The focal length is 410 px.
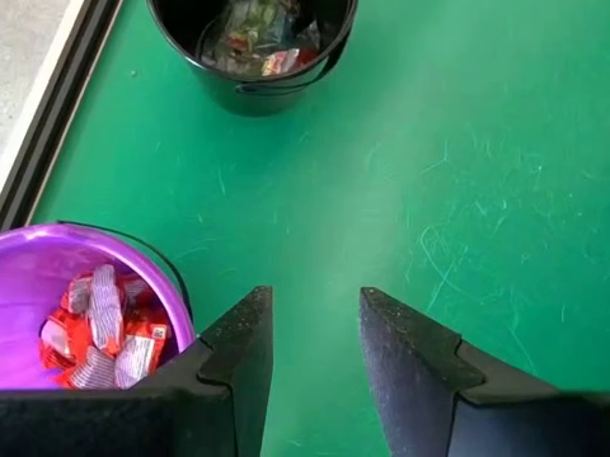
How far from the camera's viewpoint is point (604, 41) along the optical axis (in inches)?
16.94

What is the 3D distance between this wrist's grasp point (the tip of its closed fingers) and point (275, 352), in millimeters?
274

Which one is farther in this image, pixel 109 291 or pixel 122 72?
pixel 122 72

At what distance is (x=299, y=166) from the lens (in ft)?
1.263

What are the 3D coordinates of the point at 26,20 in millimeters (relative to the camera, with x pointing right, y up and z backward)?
(-828, 618, -1168)

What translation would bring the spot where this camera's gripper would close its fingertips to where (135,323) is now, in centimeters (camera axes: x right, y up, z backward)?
(-13.2, -5.2, -19.4)

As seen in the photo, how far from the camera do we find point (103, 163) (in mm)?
365

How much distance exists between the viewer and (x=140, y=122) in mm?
372

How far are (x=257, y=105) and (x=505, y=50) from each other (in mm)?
259

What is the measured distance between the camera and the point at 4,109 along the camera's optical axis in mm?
1139

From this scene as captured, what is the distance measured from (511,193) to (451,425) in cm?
39.0

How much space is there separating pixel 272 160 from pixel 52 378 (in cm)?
25.9

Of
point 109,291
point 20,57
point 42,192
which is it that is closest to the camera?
point 109,291

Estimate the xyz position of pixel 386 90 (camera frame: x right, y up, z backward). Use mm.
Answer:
(78, 132, -401)

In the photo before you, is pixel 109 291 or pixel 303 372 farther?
pixel 303 372

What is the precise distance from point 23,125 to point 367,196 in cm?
32.0

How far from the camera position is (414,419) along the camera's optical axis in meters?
0.074

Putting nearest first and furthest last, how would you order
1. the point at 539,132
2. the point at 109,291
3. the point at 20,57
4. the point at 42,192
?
the point at 109,291 < the point at 42,192 < the point at 539,132 < the point at 20,57

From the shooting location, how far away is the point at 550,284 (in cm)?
40.1

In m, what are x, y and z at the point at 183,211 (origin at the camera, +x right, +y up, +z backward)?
(-0.111, 0.016, -0.369)

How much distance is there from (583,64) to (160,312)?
46.7cm

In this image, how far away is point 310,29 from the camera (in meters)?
0.359

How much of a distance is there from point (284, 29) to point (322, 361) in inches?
11.55

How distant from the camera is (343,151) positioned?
0.391 metres

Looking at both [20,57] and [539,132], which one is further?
[20,57]

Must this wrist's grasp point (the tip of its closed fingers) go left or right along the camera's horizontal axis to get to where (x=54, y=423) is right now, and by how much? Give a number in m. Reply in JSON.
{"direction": "left", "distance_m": 0.025}

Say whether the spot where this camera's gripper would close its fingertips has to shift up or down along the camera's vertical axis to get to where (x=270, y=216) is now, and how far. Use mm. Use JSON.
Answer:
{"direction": "up", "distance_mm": 31}
